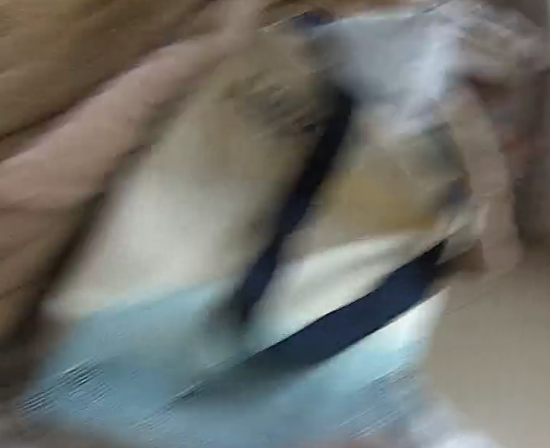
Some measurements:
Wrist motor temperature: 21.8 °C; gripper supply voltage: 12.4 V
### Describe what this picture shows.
A very blurry view of a cream and light blue bag with dark navy straps, with brownish and pinkish shapes on the left and a whitish, shiny-looking patch at the top.

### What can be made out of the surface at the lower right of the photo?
It is a plain beige or tan surface, too blurred to identify for sure.

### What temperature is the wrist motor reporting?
The wrist motor is reporting 21.8 °C.

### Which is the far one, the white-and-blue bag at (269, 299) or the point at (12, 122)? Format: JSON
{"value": "point at (12, 122)"}

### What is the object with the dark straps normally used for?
Carrying things

